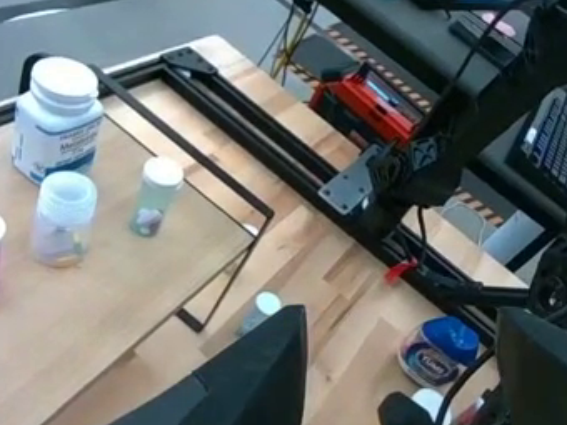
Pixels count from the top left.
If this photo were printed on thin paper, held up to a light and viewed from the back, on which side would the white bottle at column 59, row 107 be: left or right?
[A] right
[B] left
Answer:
[A]
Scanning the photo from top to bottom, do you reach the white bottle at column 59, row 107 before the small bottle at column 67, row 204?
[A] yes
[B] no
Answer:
[A]
